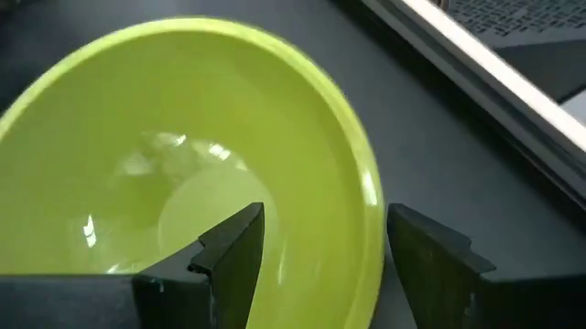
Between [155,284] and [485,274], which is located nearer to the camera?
[155,284]

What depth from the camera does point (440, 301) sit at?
7.3 cm

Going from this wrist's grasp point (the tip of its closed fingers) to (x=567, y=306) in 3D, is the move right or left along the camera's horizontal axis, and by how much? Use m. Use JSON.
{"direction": "right", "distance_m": 0.029}

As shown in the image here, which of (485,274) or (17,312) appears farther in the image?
(485,274)

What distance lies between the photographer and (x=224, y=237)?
75mm

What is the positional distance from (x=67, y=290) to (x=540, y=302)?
0.067 m

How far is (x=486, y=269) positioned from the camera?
6.0cm

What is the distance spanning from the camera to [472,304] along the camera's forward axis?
0.204 ft

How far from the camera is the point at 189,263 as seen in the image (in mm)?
61

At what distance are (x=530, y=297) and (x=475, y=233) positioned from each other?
0.471 feet

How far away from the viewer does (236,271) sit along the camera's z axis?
0.237ft

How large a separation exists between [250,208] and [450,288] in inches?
2.39

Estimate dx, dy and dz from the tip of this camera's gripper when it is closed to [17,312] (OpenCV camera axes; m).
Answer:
(-0.044, -0.001, -0.074)

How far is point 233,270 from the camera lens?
0.226 ft

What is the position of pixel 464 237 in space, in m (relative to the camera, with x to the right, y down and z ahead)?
(0.045, 0.019, 0.077)

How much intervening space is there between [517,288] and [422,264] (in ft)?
0.099

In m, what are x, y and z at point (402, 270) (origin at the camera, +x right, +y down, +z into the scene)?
(0.034, 0.033, 0.092)

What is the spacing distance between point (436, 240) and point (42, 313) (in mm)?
77

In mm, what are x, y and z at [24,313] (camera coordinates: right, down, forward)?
(-33, 18, 35)

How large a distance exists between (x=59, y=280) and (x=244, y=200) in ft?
0.481

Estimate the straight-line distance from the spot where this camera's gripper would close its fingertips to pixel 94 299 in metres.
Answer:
0.082

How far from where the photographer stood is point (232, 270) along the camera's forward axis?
0.224 feet
